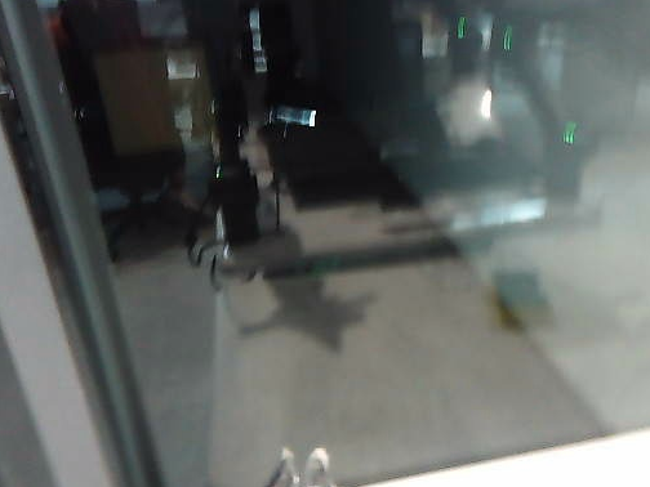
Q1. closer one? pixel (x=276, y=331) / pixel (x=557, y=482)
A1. pixel (x=557, y=482)

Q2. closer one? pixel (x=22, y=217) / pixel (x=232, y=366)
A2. pixel (x=22, y=217)

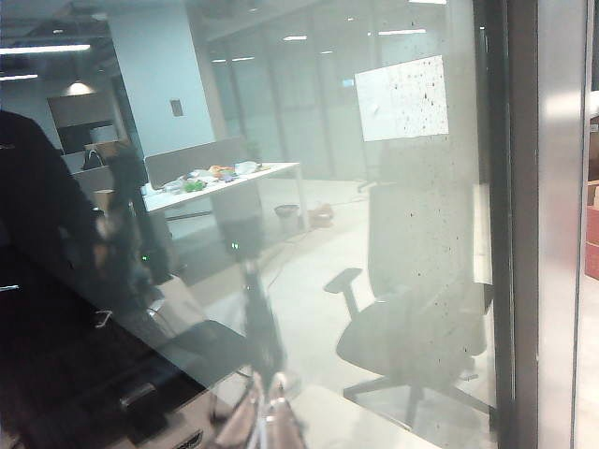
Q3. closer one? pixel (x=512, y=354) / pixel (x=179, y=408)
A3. pixel (x=512, y=354)

